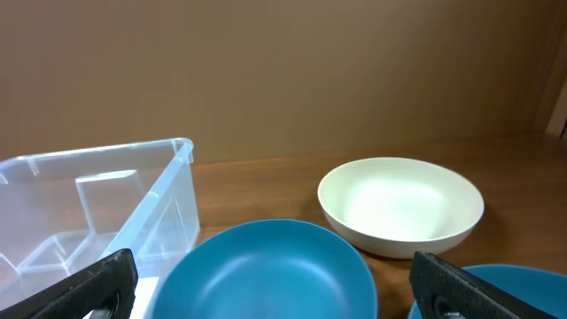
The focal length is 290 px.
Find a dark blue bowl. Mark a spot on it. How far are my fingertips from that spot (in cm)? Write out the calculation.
Where the fingertips would meet: at (280, 264), depth ≈ 9.5 cm
Dark blue bowl: at (276, 269), depth ≈ 33.2 cm
Forward = object depth − fingertip depth = 33.2 − 9.5 = 23.7 cm
Right of the fingertips ≈ -0.5 cm
Down from the fingertips ≈ 9.4 cm
Straight-line distance = √(forward² + right² + down²) = √(23.7² + (-0.5)² + 9.4²) = 25.5 cm
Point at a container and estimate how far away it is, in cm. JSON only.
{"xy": [97, 200], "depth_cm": 42.3}
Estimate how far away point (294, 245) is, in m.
0.341
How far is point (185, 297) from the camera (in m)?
0.287
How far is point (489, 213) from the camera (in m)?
0.387
